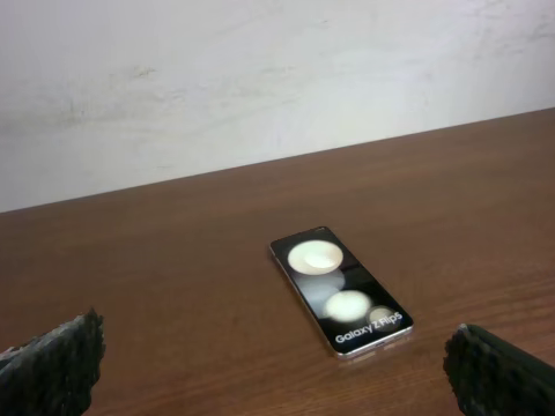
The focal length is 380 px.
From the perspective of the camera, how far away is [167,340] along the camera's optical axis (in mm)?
321

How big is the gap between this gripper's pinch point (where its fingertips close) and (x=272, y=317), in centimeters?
24.2

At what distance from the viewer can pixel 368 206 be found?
1.548 feet

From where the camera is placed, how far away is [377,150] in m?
0.62

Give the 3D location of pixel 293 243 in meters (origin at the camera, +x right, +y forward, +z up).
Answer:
(0.017, 0.413, -0.039)

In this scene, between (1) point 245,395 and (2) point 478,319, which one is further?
(2) point 478,319

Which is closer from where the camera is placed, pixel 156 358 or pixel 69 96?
pixel 156 358

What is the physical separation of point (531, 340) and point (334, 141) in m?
0.43

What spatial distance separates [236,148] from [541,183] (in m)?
0.43

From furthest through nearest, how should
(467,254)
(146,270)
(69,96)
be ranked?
(69,96) → (146,270) → (467,254)

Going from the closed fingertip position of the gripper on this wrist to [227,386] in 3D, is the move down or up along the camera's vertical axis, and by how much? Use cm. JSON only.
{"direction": "down", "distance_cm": 9.7}

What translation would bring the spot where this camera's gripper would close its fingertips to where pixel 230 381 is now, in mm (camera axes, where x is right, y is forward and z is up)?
(-35, 184, -96)

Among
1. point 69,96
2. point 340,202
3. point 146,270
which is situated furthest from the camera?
point 69,96

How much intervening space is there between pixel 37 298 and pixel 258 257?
0.23m

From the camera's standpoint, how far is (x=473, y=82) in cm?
63.9

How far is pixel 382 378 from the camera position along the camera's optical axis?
10.45 inches

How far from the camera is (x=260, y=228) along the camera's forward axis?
0.46 meters

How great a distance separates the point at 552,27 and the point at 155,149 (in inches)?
27.05

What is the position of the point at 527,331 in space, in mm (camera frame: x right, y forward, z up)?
(193, 284, -95)

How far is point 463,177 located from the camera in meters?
0.51

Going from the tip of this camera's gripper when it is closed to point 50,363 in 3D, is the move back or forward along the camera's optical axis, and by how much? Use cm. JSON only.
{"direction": "back", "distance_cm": 1.9}

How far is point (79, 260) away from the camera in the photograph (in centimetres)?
44.3

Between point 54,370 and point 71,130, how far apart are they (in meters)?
0.55

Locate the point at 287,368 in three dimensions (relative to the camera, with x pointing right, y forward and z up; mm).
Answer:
(7, 282, -121)

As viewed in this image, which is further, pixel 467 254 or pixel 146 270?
pixel 146 270

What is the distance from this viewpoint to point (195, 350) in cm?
30.7

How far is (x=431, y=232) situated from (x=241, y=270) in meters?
0.21
